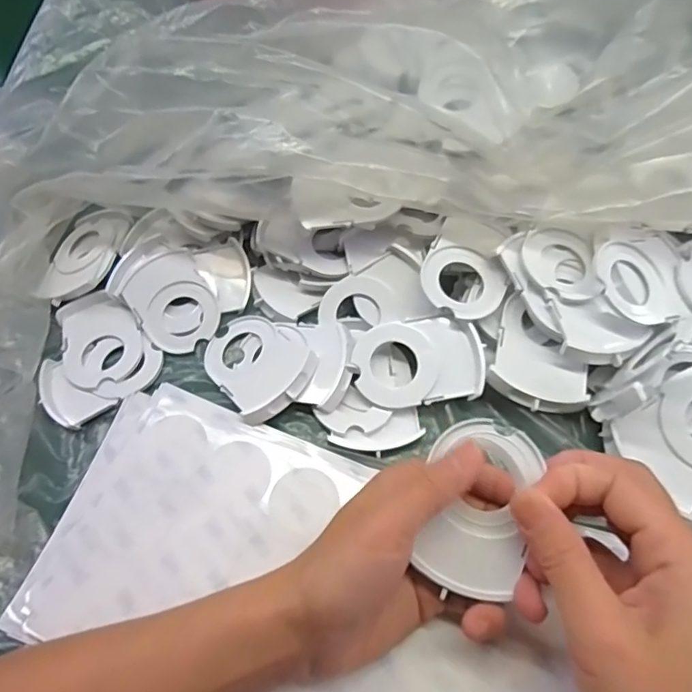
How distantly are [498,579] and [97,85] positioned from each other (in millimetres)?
382

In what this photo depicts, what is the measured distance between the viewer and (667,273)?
0.343 meters

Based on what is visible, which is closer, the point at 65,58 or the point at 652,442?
the point at 652,442

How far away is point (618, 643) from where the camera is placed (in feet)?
0.688

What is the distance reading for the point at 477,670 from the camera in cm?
27.5

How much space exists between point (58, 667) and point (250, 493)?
117 mm

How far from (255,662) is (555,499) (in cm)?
14.6

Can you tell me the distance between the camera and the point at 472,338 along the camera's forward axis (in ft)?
1.126

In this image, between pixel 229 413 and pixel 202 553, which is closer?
pixel 202 553

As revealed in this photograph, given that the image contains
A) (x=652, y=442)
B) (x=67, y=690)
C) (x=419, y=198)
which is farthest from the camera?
(x=419, y=198)

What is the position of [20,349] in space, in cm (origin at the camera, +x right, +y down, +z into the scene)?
(-22.2, 0.2, 35.8)

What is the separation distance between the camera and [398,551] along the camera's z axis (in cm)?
24.1

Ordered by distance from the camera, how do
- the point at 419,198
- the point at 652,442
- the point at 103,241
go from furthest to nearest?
the point at 103,241, the point at 419,198, the point at 652,442

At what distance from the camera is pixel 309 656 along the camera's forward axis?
24.4cm

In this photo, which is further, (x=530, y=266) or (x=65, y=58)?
(x=65, y=58)

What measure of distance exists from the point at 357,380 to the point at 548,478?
132 millimetres

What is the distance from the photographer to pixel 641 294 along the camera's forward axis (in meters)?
0.334

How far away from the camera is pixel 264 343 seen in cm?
36.4

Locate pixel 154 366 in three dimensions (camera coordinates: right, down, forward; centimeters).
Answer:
(-13.3, 1.4, 36.9)

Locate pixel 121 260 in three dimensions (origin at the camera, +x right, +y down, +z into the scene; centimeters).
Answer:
(-17.0, -6.4, 39.2)

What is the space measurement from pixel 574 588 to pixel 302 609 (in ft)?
0.354

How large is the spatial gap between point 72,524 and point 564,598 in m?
0.258

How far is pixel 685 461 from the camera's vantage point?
1.019 feet
